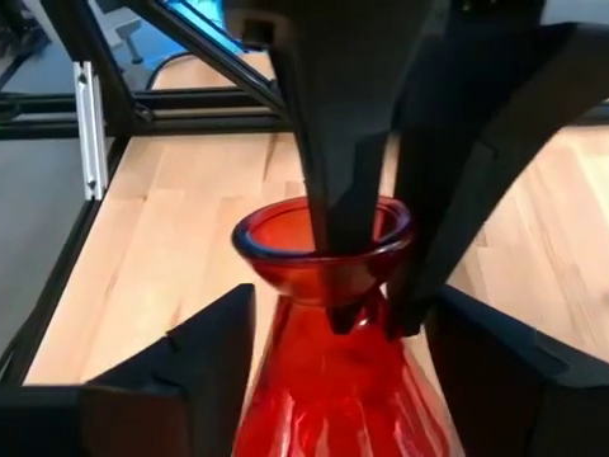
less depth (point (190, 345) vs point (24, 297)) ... point (190, 345)
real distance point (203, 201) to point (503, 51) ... 42 cm
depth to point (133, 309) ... 39 cm
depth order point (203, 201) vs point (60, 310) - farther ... point (203, 201)
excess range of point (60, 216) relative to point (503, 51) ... 39 cm
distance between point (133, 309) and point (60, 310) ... 7 cm
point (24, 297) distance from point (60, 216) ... 10 cm
